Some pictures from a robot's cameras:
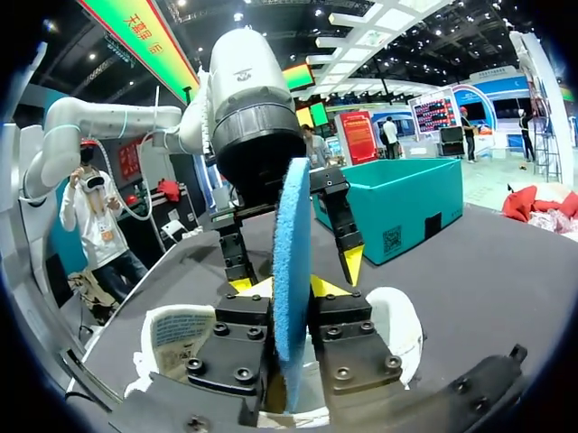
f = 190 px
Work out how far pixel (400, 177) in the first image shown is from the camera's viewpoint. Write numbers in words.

Fifty-five centimetres.

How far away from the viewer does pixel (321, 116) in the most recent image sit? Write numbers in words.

Seven hundred sixty-seven centimetres.

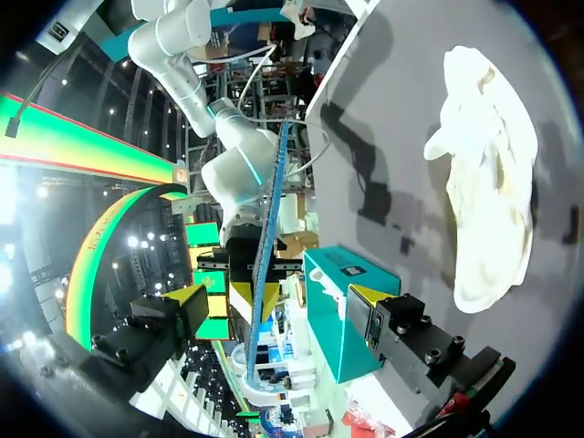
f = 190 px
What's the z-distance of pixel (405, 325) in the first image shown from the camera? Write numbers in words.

Eight centimetres.

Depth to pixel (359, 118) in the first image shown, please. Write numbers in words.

Six hundred ninety-eight centimetres.

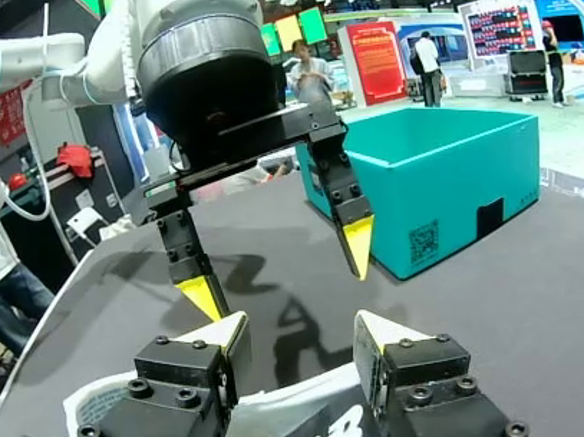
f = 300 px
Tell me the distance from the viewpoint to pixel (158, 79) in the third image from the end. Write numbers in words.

Three hundred ninety-four centimetres.

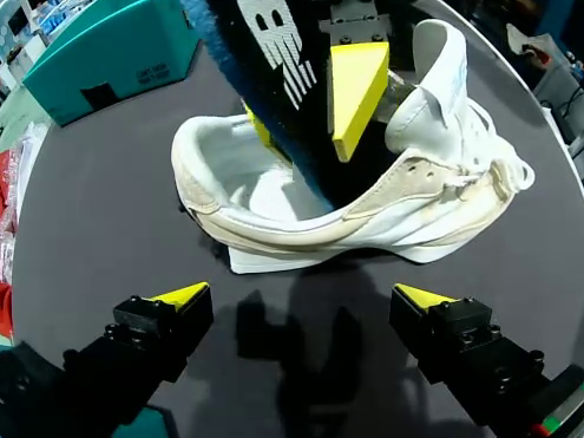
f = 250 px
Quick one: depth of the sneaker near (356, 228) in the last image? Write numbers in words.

Twelve centimetres.

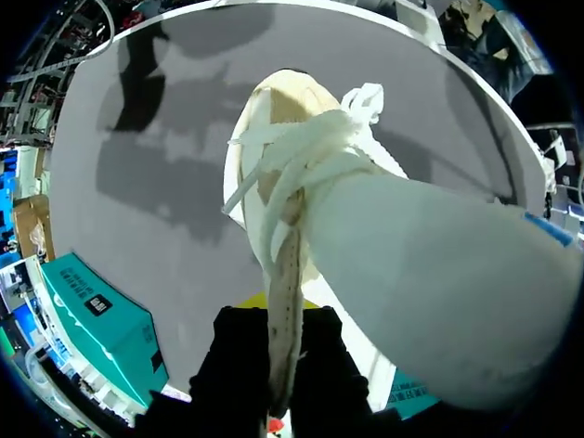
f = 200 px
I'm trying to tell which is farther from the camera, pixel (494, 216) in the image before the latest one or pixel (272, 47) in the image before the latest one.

Pixel (494, 216) in the image before the latest one.

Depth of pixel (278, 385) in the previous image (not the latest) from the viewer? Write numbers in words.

Seventeen centimetres.

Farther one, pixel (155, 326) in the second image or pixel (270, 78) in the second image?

Pixel (270, 78) in the second image.

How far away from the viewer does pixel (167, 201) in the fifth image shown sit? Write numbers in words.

Twenty-four centimetres.

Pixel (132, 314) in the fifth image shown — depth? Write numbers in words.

Twenty-five centimetres.

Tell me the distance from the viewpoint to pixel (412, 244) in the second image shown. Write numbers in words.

Thirty-one centimetres.

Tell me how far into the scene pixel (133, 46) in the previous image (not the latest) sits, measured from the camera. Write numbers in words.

Twenty-two centimetres.

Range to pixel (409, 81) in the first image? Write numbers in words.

Six hundred twenty-five centimetres.

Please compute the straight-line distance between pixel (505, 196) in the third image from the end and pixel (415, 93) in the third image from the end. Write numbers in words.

Seven hundred twenty-nine centimetres.

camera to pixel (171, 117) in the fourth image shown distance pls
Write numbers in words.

Twenty-seven centimetres.

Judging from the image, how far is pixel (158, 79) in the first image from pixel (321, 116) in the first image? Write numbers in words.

Six hundred seventy centimetres.

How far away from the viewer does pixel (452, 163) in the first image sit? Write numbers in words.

Thirty centimetres.

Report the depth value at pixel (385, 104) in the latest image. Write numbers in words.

Twenty centimetres.

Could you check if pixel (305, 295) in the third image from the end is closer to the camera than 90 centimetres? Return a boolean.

True

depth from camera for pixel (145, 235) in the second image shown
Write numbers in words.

Five hundred thirteen centimetres.

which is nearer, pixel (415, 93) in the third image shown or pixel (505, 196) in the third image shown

Pixel (505, 196) in the third image shown.

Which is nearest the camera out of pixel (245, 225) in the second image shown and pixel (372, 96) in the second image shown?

Pixel (245, 225) in the second image shown.

